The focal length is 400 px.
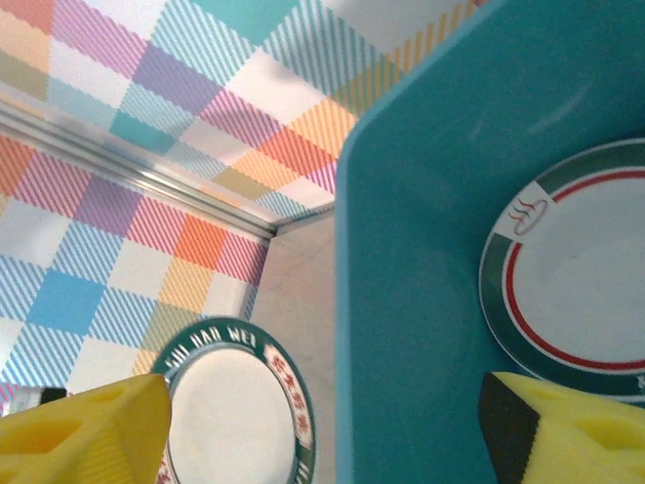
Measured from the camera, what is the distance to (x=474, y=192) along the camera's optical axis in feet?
1.16

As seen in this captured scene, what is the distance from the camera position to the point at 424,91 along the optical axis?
284 mm

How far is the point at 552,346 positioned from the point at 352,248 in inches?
6.28

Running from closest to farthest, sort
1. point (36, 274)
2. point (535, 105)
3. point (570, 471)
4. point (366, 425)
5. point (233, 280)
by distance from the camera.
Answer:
point (570, 471), point (366, 425), point (535, 105), point (36, 274), point (233, 280)

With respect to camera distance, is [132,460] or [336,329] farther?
[336,329]

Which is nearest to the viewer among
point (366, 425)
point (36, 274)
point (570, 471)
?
point (570, 471)

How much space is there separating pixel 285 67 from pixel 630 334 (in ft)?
1.21

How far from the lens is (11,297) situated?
600 millimetres

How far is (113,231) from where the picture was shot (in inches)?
27.47

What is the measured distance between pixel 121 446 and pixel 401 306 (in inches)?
8.74

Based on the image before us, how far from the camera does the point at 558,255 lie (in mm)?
311

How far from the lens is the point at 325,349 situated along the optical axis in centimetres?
54.5

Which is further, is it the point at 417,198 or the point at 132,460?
the point at 417,198

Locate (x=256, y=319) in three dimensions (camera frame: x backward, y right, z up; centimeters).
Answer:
(-74.2, -12.1, -14.3)

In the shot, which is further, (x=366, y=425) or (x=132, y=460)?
(x=366, y=425)

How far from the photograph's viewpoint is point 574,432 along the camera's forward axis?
6.5 centimetres

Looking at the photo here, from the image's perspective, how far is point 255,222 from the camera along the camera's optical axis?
83.6 centimetres

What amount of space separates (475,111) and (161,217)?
2.024ft

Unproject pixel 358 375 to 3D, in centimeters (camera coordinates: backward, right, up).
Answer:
(-22.8, 2.0, -7.6)

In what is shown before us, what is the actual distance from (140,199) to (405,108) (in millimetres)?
588

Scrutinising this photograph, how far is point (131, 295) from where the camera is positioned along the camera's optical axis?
2.301ft

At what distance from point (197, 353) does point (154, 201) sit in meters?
0.48

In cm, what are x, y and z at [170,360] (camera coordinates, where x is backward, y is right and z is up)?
(-35.1, -13.3, -10.4)
